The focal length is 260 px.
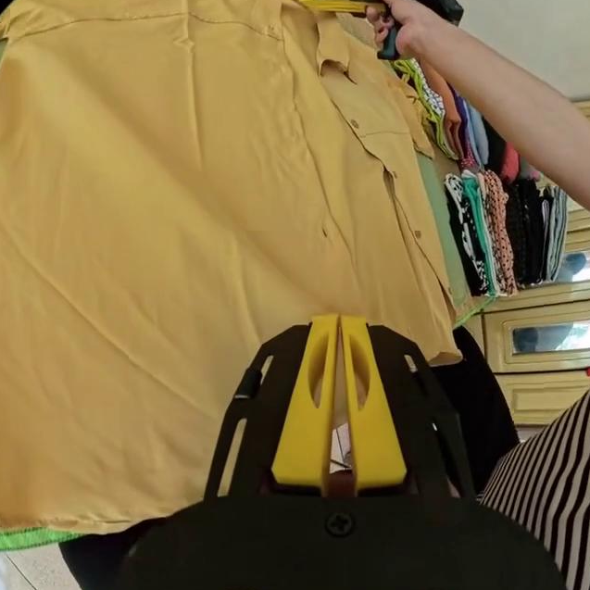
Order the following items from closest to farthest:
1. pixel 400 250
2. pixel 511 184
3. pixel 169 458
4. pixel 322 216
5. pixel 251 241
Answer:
1. pixel 169 458
2. pixel 251 241
3. pixel 322 216
4. pixel 400 250
5. pixel 511 184

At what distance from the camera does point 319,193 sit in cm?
24.5

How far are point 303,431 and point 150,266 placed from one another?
12.9 centimetres

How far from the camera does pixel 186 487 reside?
12.0 cm

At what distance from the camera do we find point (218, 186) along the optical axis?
18.3cm

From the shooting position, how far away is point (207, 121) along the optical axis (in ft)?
0.607

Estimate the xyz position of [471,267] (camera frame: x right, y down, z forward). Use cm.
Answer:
(43.2, -8.1, 54.8)

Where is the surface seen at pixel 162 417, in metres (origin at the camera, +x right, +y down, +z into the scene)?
(-0.077, 0.065, 0.128)

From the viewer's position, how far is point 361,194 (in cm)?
29.0

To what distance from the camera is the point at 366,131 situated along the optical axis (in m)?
0.333

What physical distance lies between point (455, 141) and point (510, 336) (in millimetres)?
1020

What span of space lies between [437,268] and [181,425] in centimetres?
39.3

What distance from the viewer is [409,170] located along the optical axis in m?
0.384

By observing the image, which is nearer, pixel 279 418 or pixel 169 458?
pixel 279 418

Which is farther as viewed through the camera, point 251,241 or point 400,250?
point 400,250

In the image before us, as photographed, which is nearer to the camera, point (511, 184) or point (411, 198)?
point (411, 198)

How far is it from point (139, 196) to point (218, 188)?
57mm

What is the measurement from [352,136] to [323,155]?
8.8 centimetres

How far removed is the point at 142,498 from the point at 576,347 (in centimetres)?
157.9

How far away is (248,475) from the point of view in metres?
0.058

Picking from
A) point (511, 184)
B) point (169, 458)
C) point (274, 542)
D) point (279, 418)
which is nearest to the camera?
point (274, 542)

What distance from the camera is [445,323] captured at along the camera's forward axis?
343 mm

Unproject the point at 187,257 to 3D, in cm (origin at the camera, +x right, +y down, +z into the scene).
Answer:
(-6.8, -2.5, 16.0)
